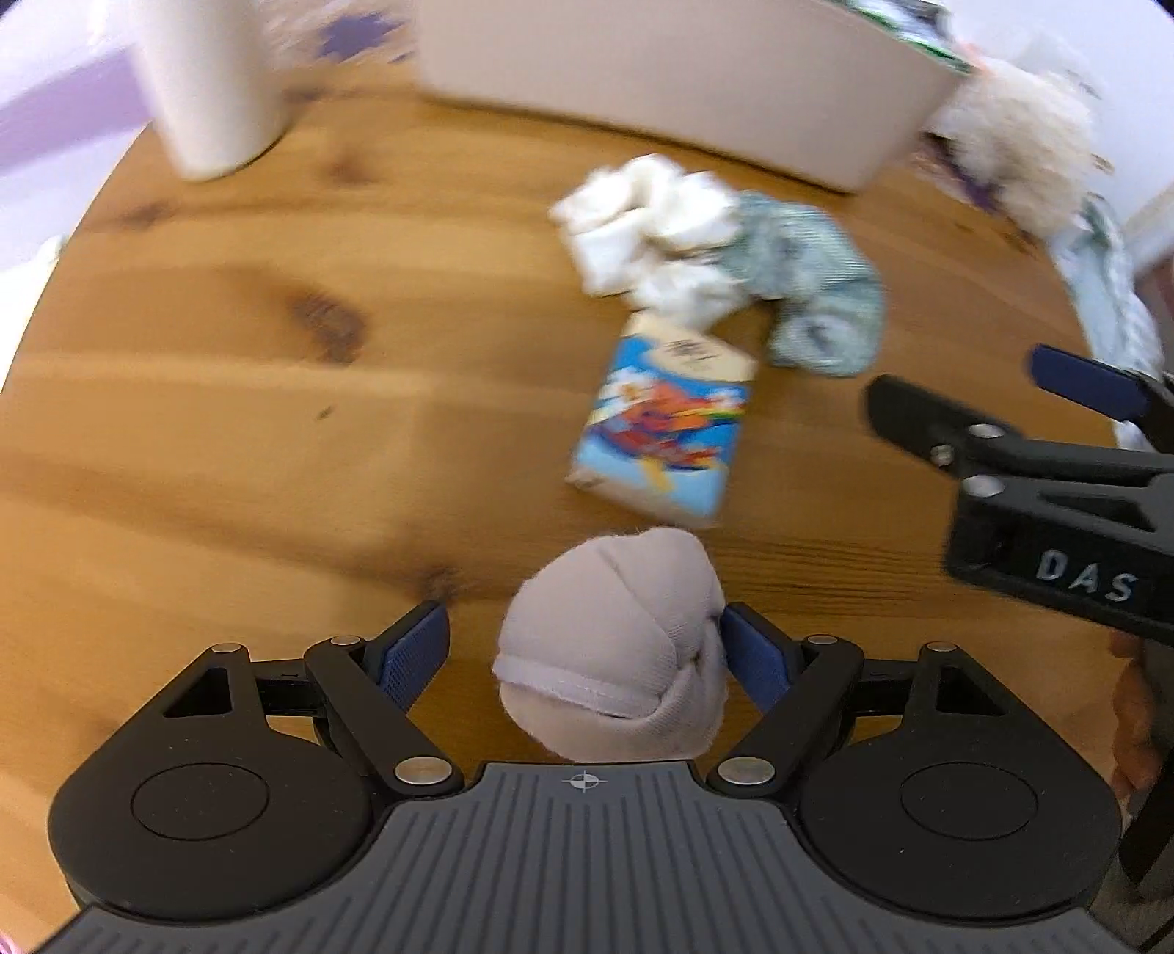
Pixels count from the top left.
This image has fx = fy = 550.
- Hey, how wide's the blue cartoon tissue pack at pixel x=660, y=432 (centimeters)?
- 4.7 centimeters
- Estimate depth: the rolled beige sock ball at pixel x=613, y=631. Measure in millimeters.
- 114 millimeters
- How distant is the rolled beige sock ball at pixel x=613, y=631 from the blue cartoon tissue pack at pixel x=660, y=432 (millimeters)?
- 73 millimeters
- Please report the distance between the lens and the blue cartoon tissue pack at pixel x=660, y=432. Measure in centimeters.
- 16.6 centimeters
